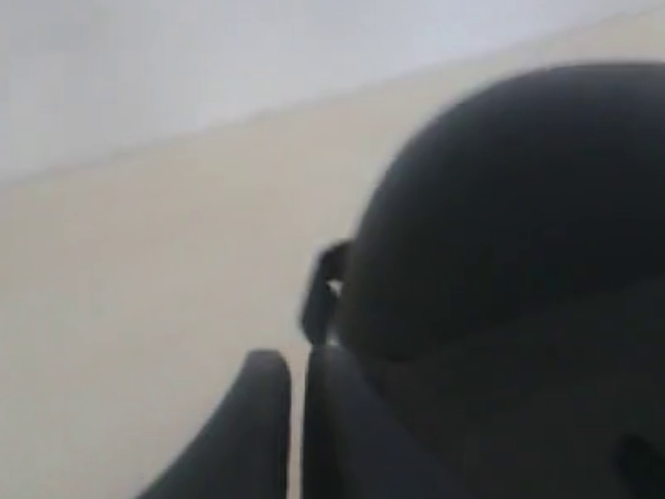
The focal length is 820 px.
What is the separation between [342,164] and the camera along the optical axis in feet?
2.420

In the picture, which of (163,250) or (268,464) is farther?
(163,250)

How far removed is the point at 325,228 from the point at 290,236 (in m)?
0.031

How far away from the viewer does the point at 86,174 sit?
2.316 ft

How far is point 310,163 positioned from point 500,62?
0.239 meters

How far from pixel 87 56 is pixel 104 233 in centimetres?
14.6

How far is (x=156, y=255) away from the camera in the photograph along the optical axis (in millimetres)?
662

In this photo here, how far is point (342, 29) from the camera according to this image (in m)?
0.701

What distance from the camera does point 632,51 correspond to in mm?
851

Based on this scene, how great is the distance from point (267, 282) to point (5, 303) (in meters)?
0.200

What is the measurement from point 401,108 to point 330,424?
2.343 ft

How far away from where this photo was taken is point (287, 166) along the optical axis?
732 mm

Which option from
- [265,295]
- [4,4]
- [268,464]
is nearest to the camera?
[268,464]

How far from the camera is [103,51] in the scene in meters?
0.608

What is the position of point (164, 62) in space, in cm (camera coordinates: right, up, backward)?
(-13.2, 14.8, -64.4)

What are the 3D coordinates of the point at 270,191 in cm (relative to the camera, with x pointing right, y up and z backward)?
(-5.4, 5.0, -71.2)

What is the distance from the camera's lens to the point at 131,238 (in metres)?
0.670

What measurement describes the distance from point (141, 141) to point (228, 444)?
64.3 centimetres

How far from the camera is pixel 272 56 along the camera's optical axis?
68.9cm

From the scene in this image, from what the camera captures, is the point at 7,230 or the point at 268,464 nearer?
the point at 268,464

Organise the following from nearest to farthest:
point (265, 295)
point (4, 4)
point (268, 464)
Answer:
point (268, 464) < point (4, 4) < point (265, 295)

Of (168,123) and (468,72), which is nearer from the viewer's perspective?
(168,123)

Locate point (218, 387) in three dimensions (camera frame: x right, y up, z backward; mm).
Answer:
(-83, -100, -597)
